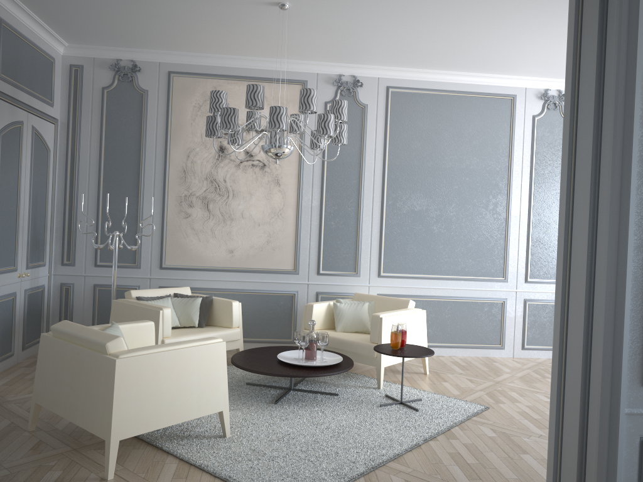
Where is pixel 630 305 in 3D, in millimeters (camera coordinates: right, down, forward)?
(963, 233, 1737)

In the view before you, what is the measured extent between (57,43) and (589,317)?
4.86 m

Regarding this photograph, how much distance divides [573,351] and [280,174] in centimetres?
370

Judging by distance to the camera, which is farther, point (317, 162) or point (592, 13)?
point (317, 162)

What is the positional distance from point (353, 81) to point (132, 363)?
11.8ft

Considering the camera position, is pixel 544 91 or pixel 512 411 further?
pixel 544 91

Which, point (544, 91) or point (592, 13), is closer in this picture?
point (592, 13)

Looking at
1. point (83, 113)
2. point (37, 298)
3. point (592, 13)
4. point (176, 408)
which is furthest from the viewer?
point (83, 113)

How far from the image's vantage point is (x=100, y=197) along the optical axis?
5.12 metres

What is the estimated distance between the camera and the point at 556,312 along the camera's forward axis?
6.69 feet

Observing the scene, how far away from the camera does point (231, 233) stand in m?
5.23

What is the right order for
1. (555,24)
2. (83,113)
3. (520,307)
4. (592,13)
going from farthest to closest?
(520,307) → (83,113) → (555,24) → (592,13)

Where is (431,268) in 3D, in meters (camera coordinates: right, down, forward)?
(1.06, 0.37, 5.40)

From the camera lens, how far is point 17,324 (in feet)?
14.6

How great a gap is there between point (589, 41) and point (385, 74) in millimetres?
3554

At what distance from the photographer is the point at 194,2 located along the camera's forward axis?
3.93 meters

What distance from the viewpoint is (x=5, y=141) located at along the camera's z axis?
162 inches

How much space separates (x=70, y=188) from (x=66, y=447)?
2870 millimetres

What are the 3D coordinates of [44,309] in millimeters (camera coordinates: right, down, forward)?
(-2468, 700, 4967)

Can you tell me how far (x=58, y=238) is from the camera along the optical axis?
16.7 ft

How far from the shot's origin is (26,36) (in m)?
4.37

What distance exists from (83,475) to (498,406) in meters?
2.69

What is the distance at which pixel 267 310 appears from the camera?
5.27 metres
